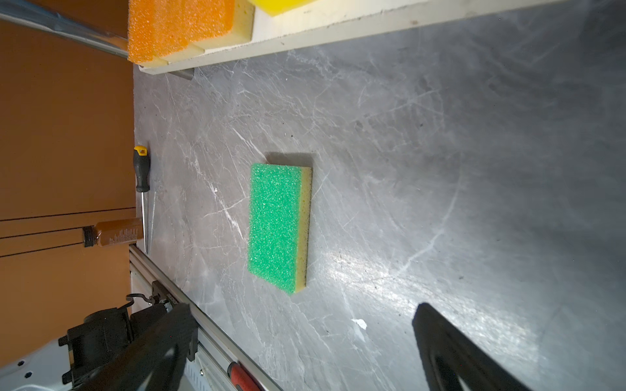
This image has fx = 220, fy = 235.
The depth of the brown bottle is 505 millimeters.
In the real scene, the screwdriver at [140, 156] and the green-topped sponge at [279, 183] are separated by 430 millimeters, point to point.
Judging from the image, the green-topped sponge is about 114 millimeters long.
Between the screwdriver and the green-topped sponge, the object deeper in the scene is the screwdriver.
